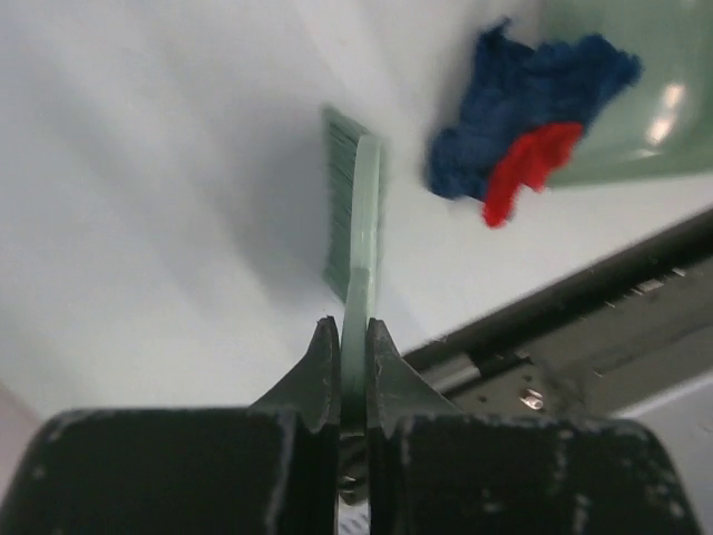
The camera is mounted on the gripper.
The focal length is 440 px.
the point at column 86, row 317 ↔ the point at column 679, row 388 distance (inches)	19
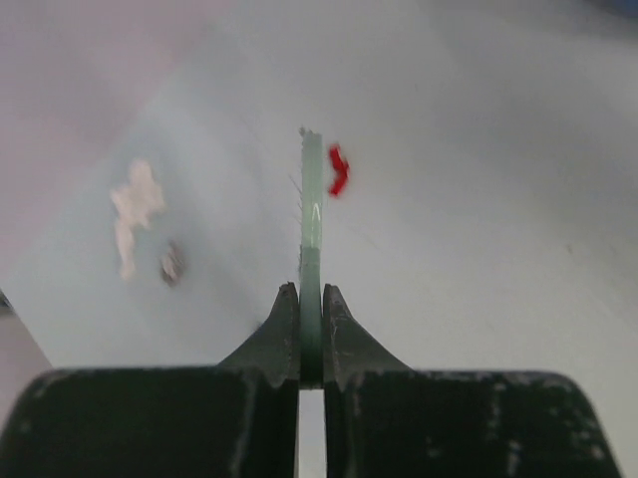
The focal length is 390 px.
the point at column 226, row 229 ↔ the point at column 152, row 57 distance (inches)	9
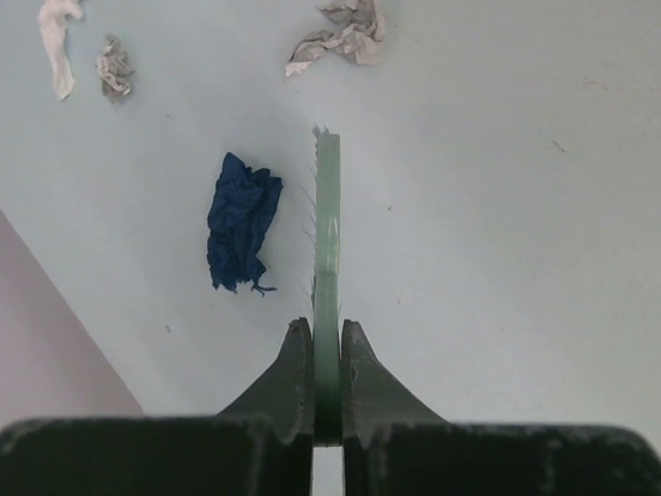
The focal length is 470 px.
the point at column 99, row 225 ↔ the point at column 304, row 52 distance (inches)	11
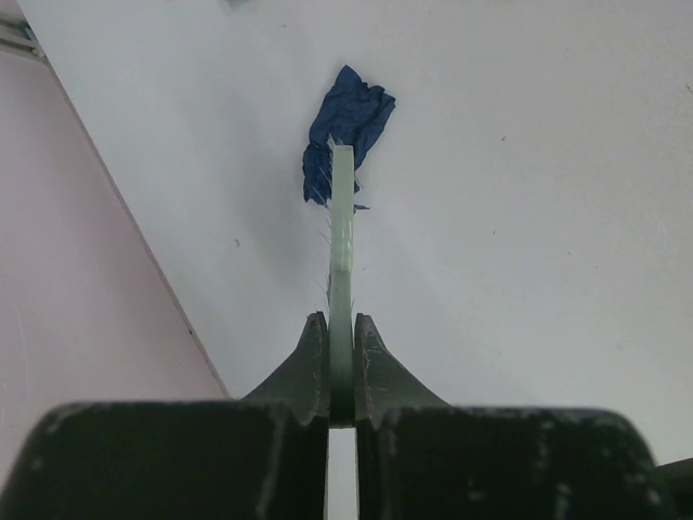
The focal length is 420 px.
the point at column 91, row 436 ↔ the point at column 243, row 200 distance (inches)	15
